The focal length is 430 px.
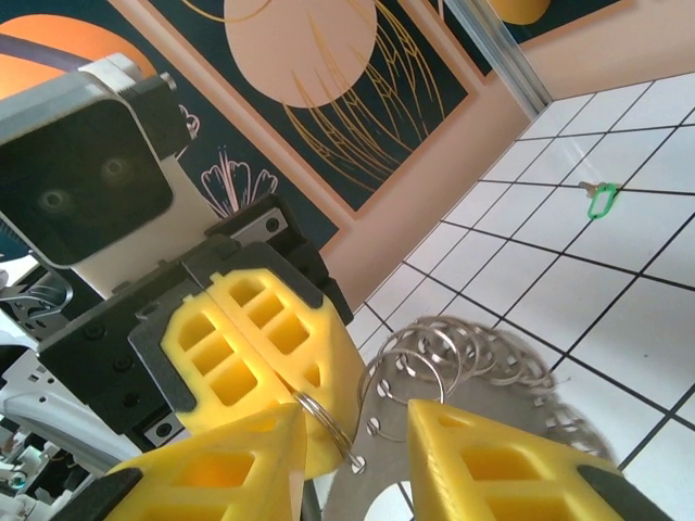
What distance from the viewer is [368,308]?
74.2cm

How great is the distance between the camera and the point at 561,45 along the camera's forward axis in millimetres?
687

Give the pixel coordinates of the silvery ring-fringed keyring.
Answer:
[478, 353]

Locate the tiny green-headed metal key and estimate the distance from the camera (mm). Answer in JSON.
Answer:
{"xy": [601, 200], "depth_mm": 490}

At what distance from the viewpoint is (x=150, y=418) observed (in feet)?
0.522

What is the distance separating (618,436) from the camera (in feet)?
1.013

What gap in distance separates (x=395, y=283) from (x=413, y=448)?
2.129 feet

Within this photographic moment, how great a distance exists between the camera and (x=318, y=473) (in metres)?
0.106

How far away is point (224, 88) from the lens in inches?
27.38

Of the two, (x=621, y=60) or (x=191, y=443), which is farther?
(x=621, y=60)

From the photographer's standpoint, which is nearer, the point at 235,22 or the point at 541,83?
the point at 235,22

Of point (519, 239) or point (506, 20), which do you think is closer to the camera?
point (519, 239)

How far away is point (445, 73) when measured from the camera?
2.560 feet

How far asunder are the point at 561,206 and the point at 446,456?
0.551 m

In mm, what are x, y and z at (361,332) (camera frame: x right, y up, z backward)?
(23, -111, -702)

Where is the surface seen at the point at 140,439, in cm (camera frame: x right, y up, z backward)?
(-7.7, -6.5, -15.9)

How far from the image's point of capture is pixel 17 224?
111mm

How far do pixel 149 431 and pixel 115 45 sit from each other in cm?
68.3

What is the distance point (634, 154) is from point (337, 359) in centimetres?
54.8
